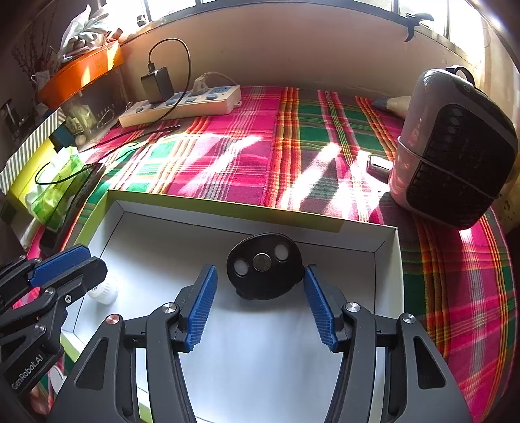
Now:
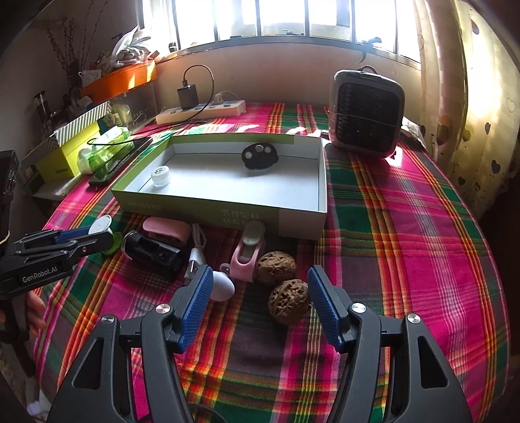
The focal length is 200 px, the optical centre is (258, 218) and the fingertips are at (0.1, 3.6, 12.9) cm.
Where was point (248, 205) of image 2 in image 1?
out of view
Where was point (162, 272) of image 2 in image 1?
out of view
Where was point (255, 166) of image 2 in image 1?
[255, 292]
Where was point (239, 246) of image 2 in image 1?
out of view
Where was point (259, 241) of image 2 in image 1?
out of view
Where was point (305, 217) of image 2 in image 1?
out of view
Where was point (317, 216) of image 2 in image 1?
out of view
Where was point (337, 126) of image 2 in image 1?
[413, 180]
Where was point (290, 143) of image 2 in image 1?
[330, 231]
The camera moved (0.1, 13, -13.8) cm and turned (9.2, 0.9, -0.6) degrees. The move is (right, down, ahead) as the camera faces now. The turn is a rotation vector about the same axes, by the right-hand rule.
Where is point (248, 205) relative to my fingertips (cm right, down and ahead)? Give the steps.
Same point in image 1: out of view, so can't triangulate
Depth by eye ≈ 15.9 cm
Right of the camera = (x − centre x) × depth / focal length = (248 − 258) × 15.9 / 200 = -0.8 cm
Down from the camera = (y − centre y) × depth / focal length = (205 − 218) × 15.9 / 200 = -1.0 cm
From the fingertips = (right, down, depth) − fingertips = (-0.8, -1.0, 15.9) − (0.1, 3.6, 12.9) = (-0.9, -4.6, 3.0) cm
Between the fingers? no
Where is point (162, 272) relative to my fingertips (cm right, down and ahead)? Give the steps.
Same point in image 1: out of view, so can't triangulate
Depth by eye ≈ 14.6 cm
Right of the camera ≈ -7.8 cm
Down from the camera ≈ 4.4 cm
From the fingertips = (right, down, depth) − fingertips = (-7.8, 4.4, 14.6) − (0.1, 3.6, 12.9) = (-7.9, 0.8, 1.7) cm
Between the fingers? no
